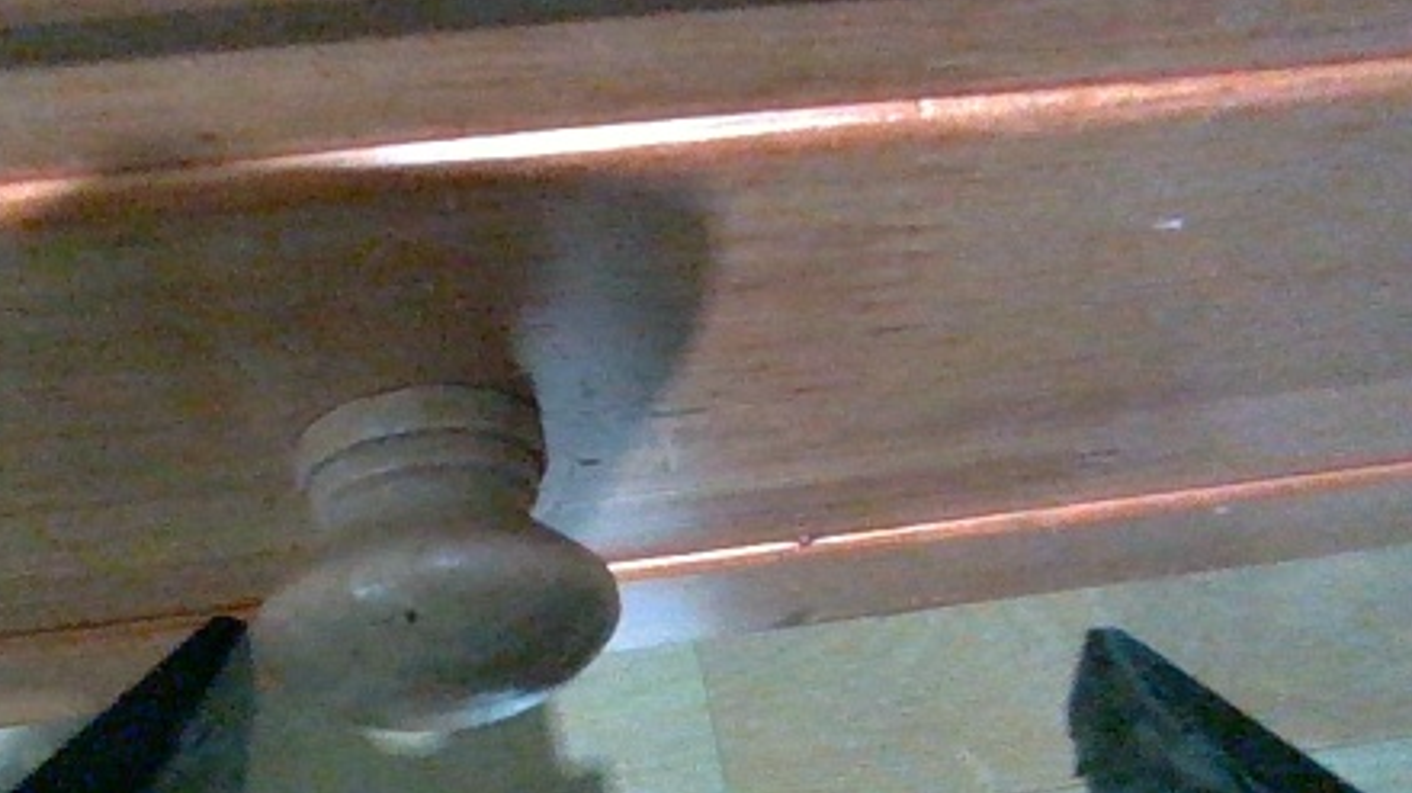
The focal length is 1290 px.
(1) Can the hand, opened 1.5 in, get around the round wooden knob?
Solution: Yes.
